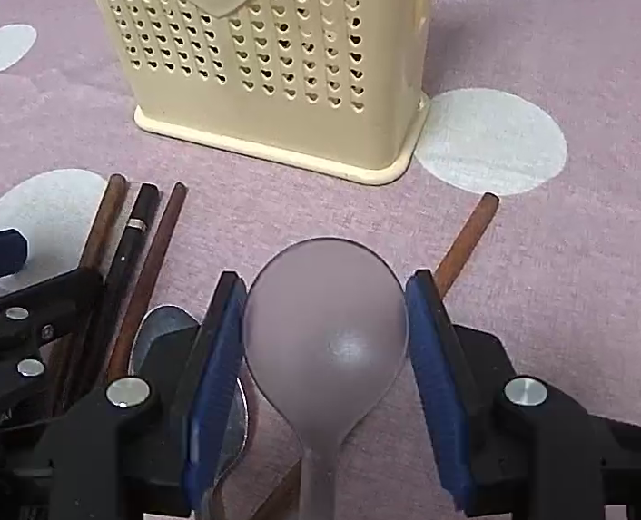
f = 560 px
- From this vantage point, how far off is the surface at <4, 462> in cm? Round it. Return JSON.
- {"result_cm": 7}
- What's the range from the camera to the surface at <86, 270> in cm? Round it. Return JSON.
- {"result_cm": 19}
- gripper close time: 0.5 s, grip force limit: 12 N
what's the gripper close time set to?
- The gripper close time is set to 0.5 s.
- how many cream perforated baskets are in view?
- just one
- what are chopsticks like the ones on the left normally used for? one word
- eating
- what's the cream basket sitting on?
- a pinkish-purple cloth with white spots
- What's the distance to the translucent spoon at pixel <325, 331> from the camera position in cm? Round it. Return JSON.
- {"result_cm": 12}
